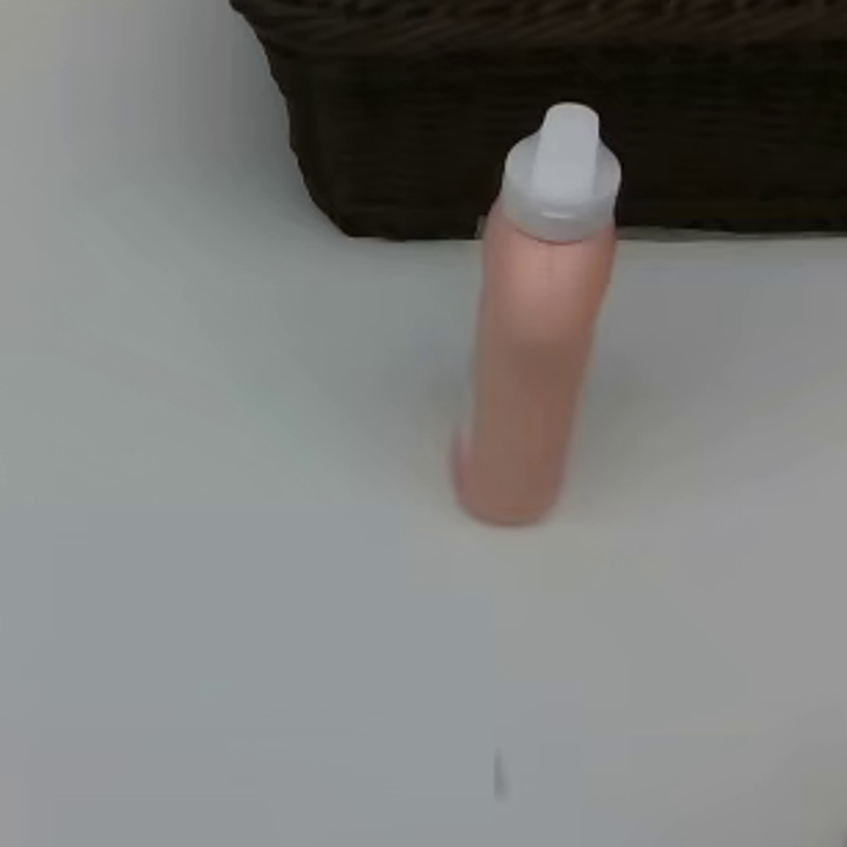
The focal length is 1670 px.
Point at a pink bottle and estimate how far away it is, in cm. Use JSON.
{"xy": [539, 326], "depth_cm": 40.8}
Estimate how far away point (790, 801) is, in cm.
41.1
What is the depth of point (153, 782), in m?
0.413
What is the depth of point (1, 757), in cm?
41.8
